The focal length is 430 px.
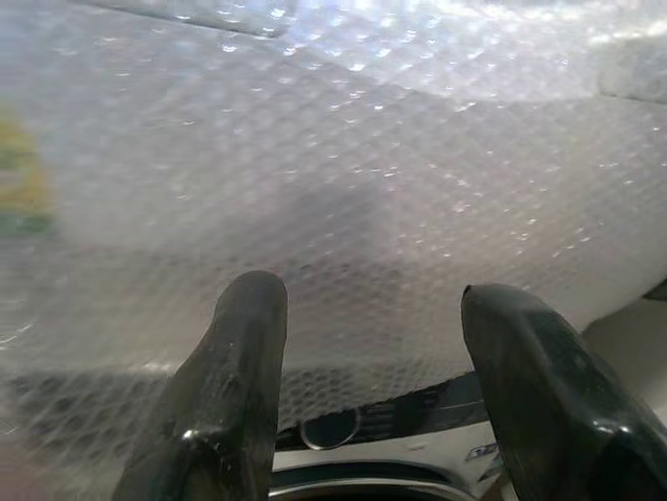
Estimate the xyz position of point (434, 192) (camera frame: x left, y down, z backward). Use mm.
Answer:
(-46, -27, -200)

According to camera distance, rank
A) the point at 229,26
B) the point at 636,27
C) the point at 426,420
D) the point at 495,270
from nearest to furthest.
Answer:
the point at 229,26, the point at 636,27, the point at 495,270, the point at 426,420

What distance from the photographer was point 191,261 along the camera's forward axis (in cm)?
19.0

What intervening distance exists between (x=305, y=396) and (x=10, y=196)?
199mm

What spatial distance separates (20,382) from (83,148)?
0.332ft

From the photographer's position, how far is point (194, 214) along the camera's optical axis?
0.592 feet

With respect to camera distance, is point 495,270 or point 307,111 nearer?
point 307,111

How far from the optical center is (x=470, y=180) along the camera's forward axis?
0.201 m

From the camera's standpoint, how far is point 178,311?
0.651 feet

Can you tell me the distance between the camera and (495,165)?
0.656 feet

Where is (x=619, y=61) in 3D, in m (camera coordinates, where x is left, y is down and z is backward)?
(-0.128, -0.085, -0.189)

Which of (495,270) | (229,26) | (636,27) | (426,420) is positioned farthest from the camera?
(426,420)

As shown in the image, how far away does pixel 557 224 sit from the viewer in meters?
0.233

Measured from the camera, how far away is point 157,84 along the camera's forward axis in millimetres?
148

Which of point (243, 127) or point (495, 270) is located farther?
point (495, 270)

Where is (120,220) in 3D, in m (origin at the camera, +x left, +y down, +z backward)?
(0.089, -0.012, -0.174)

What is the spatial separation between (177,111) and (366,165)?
0.258ft

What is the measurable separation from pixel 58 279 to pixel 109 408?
0.065 metres

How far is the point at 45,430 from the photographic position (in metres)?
0.183

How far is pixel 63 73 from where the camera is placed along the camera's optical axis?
0.140 m

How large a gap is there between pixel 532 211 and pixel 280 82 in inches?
5.77

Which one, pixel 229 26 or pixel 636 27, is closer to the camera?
pixel 229 26

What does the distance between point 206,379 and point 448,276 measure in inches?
7.40
